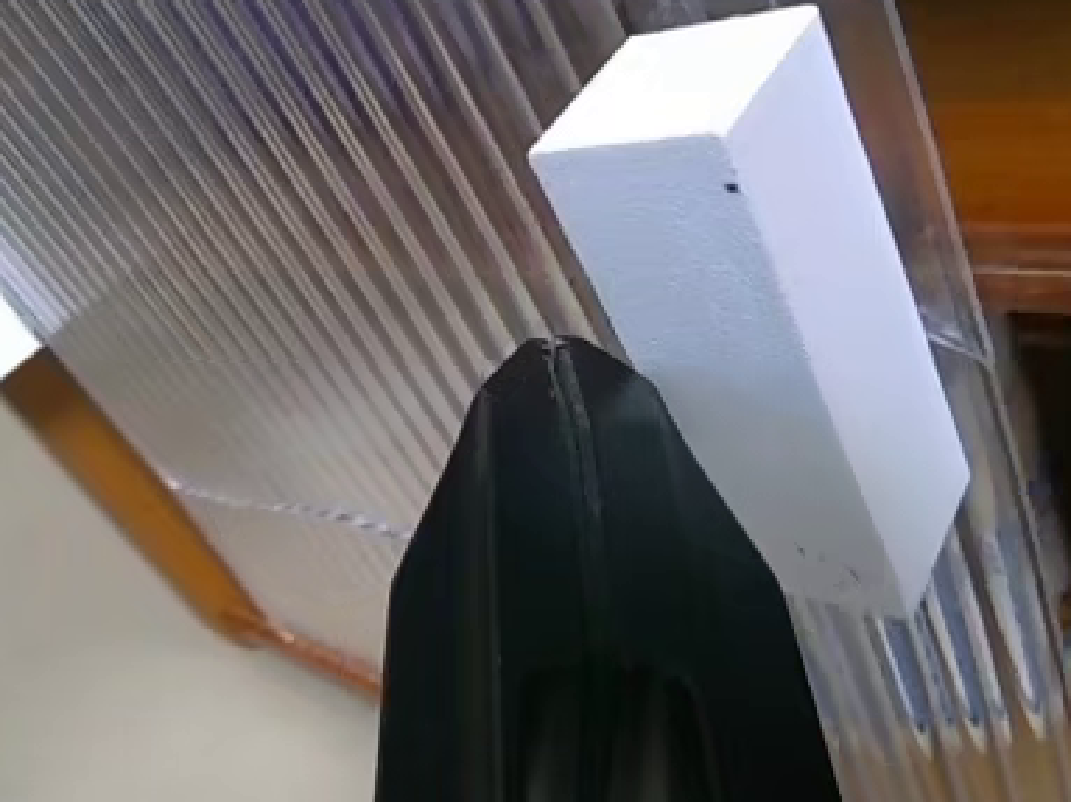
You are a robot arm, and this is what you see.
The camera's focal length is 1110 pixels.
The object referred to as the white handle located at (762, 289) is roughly 5.6 cm long.
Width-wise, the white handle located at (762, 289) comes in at 2.4 cm.
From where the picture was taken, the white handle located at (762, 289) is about 8.3 cm away.
